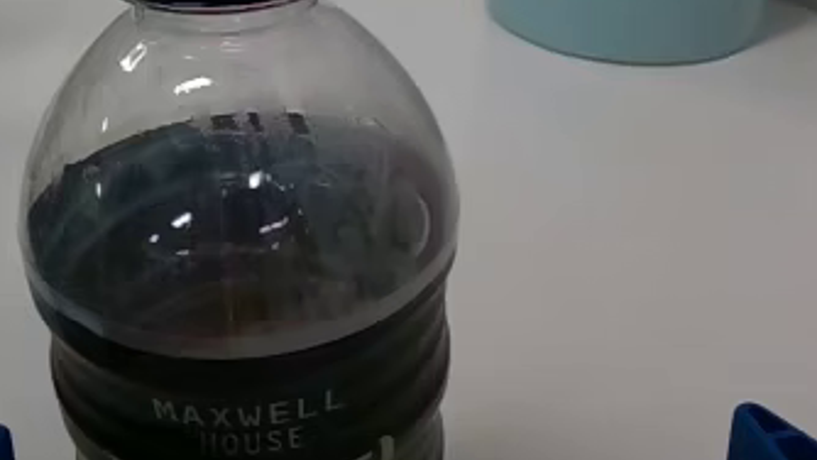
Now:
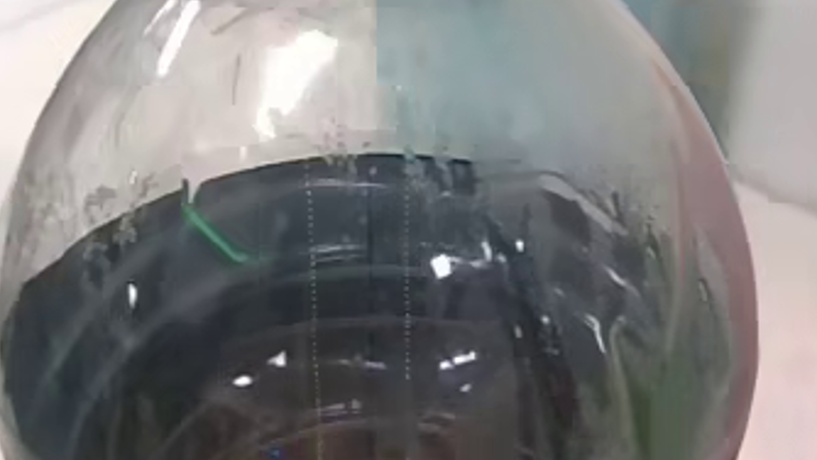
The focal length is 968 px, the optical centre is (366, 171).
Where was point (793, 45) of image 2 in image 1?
out of view
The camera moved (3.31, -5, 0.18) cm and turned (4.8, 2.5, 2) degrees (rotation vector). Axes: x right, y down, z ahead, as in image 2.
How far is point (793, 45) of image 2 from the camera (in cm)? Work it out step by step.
Same point in image 1: out of view, so can't triangulate
Estimated depth: about 49.4 cm
